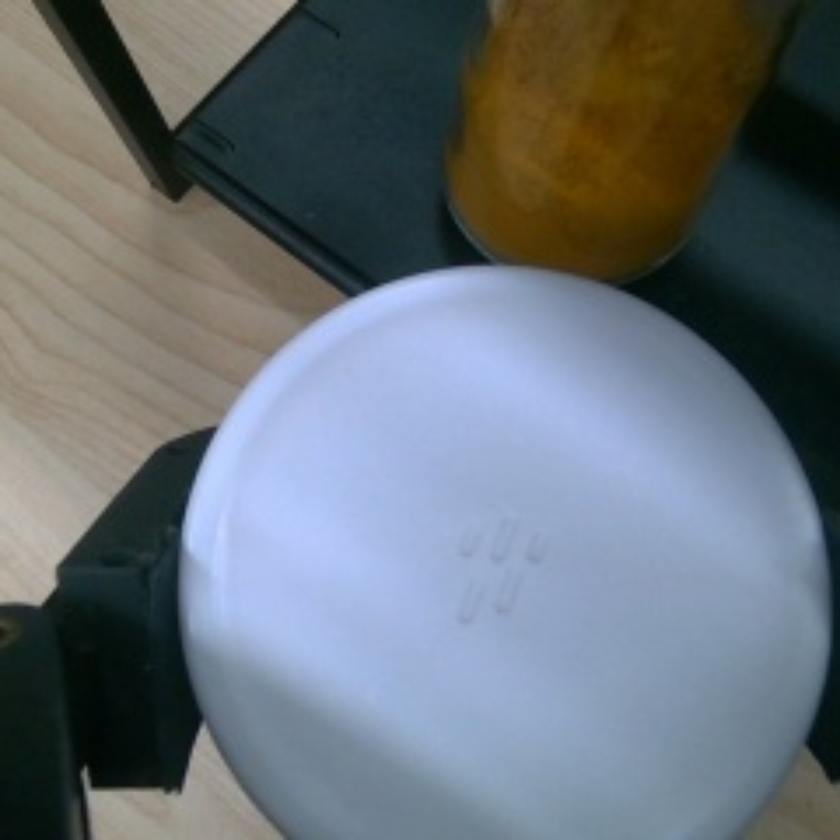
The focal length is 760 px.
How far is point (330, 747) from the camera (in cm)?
5.5
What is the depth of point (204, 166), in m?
0.203
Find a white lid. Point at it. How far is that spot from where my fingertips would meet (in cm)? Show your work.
Where the fingertips would meet: at (458, 464), depth ≈ 11.2 cm
White lid: at (509, 614), depth ≈ 5.7 cm
Forward = object depth − fingertip depth = 5.7 − 11.2 = -5.5 cm
Right of the fingertips ≈ -0.1 cm
Down from the fingertips ≈ 0.8 cm
Total distance = √(forward² + right² + down²) = √((-5.5)² + (-0.1)² + 0.8²) = 5.6 cm
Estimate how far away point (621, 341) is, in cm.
6.1
